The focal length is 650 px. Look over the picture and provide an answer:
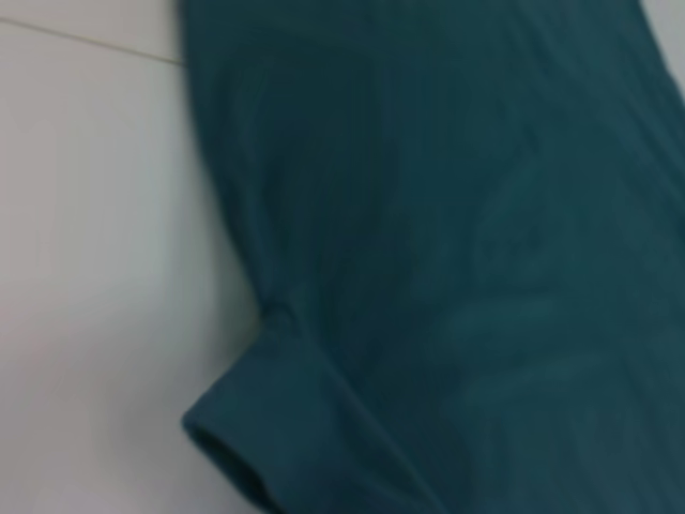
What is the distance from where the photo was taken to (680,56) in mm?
684

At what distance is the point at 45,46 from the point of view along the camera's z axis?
29.0 centimetres

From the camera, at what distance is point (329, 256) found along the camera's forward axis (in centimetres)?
32.2

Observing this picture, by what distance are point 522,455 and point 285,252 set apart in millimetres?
161

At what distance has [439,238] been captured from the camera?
0.372 metres

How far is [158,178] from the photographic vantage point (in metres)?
0.292

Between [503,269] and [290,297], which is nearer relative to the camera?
[290,297]

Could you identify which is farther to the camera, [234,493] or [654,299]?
[654,299]

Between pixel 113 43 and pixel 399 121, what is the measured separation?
169mm

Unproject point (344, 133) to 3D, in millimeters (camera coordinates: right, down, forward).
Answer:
(5, -72, 366)

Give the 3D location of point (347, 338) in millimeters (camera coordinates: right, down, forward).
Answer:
(6, 37, 305)

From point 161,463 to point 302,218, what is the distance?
134mm

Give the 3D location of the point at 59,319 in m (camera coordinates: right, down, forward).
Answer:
(-0.102, 0.022, 0.244)

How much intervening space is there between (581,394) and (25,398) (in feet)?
0.966

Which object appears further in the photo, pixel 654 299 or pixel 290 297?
pixel 654 299

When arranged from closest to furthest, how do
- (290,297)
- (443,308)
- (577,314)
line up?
(290,297) → (443,308) → (577,314)

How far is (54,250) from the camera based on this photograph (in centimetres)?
25.4

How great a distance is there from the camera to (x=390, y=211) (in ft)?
1.179

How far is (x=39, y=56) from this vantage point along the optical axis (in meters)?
0.286

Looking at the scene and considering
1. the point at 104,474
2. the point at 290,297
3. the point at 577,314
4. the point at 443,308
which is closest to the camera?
the point at 104,474

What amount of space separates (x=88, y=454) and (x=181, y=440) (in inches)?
1.34

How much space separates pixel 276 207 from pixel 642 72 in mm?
451

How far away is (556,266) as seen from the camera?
1.371 ft
